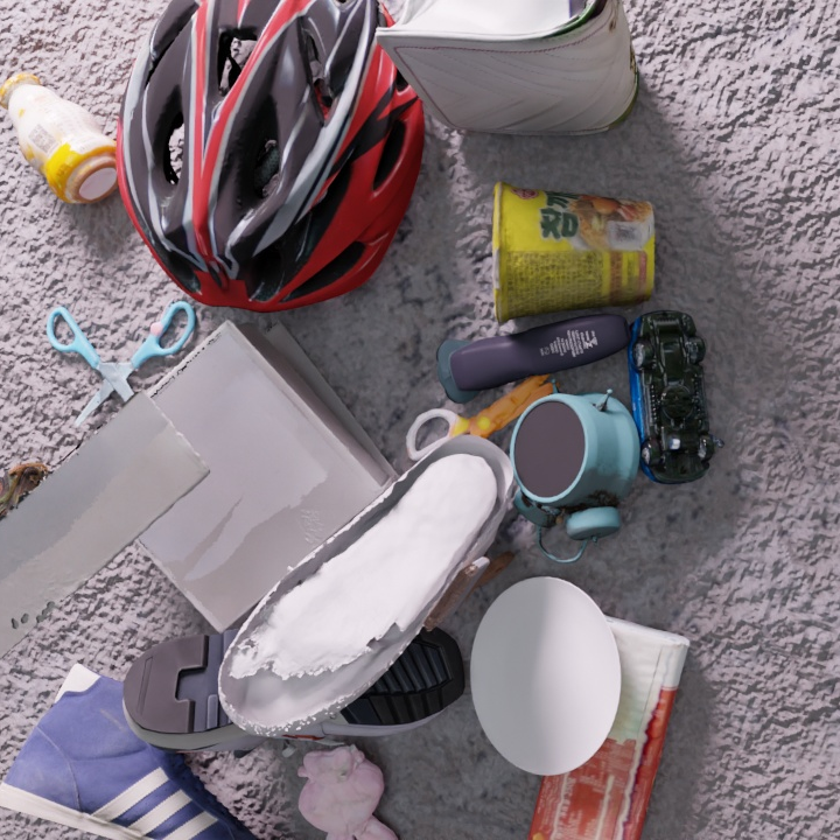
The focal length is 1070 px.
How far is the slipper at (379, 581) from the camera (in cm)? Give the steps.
Edge pixels: (235, 724), (504, 454)
Real size parallel to the image plane ≈ 25.5 cm
Apparent size = √((504 - 235)² + (724 - 454)²) = 381 px
Distance = focal length · real size / apparent size = 1070 · 25.5 / 381 = 71.6 cm
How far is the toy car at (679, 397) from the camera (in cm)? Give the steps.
Edge pixels: (660, 310), (683, 483)
Real size parallel to the image plane ≈ 12.2 cm
Apparent size = √((683 - 660)² + (483 - 310)²) = 175 px
Distance = focal length · real size / apparent size = 1070 · 12.2 / 175 = 74.6 cm
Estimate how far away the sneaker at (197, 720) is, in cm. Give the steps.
Edge pixels: (124, 697), (466, 671)
Real size parallel to the image plane ≈ 24.6 cm
Apparent size = √((466 - 124)² + (697 - 671)²) = 343 px
Distance = focal length · real size / apparent size = 1070 · 24.6 / 343 = 76.7 cm
